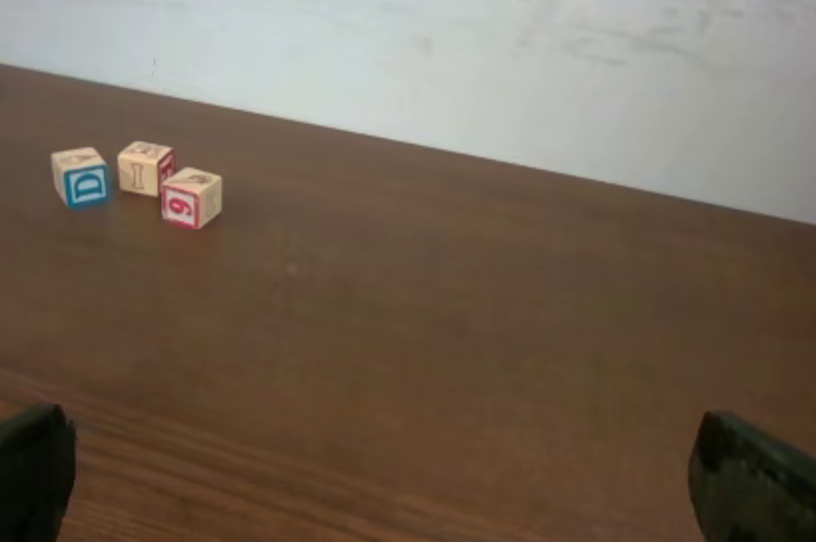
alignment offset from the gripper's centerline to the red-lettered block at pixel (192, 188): Left: 131 mm and down: 105 mm
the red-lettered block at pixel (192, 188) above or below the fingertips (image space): Above
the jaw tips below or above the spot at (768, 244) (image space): Below
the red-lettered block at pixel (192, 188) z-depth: 447 mm
